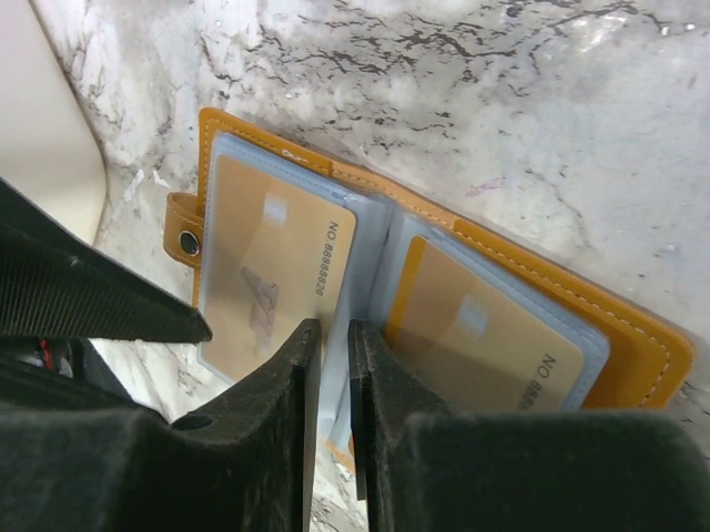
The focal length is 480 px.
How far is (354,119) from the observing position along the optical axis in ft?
0.467

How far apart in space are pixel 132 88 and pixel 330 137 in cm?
14.7

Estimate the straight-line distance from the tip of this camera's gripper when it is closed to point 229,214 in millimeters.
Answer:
53

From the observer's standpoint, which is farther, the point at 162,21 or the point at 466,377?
the point at 162,21

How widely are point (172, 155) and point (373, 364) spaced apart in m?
0.169

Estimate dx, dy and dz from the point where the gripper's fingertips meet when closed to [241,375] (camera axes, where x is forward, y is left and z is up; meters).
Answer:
(0.031, 0.037, -0.022)

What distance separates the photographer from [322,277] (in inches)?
5.66

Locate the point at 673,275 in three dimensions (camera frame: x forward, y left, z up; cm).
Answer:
(9.3, -6.2, -0.2)

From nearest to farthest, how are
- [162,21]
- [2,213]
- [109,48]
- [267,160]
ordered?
[2,213]
[267,160]
[162,21]
[109,48]

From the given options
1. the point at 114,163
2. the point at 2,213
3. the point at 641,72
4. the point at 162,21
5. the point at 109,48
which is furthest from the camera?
the point at 114,163

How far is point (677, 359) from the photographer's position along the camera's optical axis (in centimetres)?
9.3

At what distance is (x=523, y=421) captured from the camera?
0.110 feet

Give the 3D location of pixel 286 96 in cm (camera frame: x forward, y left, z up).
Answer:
(16.1, 2.3, 5.7)

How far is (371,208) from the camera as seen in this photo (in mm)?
131

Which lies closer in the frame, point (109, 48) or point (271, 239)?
point (271, 239)

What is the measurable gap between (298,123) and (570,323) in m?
0.105

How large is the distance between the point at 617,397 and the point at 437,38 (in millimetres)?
93

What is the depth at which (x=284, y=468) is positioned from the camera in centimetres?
6.9

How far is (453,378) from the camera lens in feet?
0.414

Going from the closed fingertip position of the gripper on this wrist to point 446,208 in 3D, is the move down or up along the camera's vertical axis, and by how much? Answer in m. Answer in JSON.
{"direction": "up", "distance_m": 0.034}

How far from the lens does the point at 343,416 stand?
0.163 metres

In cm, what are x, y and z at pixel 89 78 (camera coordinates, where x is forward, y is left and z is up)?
(27.9, 15.4, 10.9)

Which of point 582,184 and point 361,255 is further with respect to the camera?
point 361,255

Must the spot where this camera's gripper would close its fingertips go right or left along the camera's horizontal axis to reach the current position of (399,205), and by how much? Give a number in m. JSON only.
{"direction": "right", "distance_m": 0.018}

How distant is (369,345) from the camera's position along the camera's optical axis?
11.6 centimetres

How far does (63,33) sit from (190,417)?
1.022 ft

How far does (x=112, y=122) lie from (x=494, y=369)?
24.8cm
